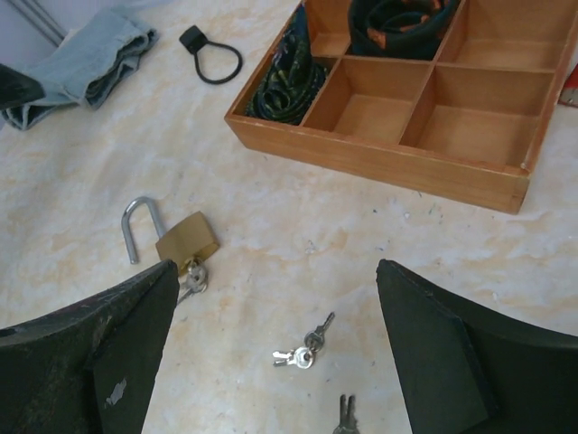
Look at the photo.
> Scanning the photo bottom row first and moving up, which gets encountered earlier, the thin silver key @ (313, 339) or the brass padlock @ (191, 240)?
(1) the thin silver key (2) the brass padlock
(1)
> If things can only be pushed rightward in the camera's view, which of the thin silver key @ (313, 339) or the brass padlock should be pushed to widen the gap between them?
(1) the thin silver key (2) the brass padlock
(1)
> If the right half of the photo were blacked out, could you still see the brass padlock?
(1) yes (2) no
(1)
